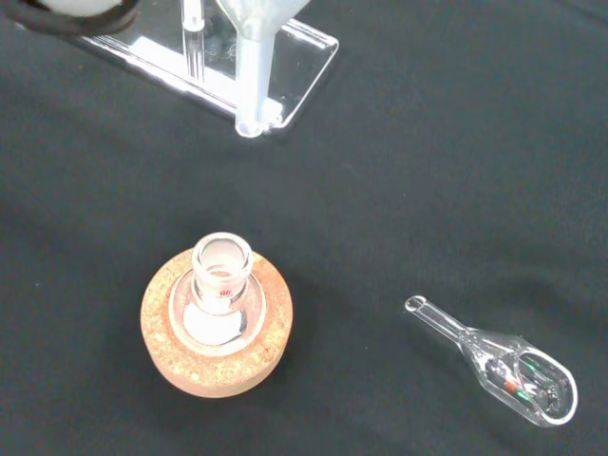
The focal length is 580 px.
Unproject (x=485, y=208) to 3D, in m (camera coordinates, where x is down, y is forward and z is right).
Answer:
(-0.014, 0.397, 0.122)

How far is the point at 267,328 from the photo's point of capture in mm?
306

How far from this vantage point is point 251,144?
1.294ft

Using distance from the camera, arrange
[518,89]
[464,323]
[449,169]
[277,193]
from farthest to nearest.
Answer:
[518,89]
[449,169]
[277,193]
[464,323]

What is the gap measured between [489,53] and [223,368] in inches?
13.10

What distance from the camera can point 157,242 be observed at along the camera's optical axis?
1.150 feet

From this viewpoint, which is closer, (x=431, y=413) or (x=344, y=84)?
(x=431, y=413)

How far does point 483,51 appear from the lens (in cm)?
47.0

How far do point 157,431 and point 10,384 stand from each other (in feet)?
0.260

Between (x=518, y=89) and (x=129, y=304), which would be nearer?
(x=129, y=304)

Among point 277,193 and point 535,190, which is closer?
point 277,193

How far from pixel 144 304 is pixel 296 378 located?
92 millimetres

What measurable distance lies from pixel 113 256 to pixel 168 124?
10.2 centimetres

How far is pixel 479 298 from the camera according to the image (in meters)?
0.363

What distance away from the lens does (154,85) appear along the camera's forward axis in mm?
407

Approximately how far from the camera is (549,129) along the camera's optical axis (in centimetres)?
44.0

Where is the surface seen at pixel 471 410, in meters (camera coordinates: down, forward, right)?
(0.103, 0.329, 0.093)

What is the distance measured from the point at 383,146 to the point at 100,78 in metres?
0.202

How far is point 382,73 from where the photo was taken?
1.454 feet

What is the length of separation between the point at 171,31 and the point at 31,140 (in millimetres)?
131

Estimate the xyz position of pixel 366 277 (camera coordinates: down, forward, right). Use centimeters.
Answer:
(3.0, 35.9, 3.7)

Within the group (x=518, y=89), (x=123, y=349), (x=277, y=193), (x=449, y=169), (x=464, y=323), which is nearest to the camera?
(x=123, y=349)

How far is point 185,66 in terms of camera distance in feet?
1.373
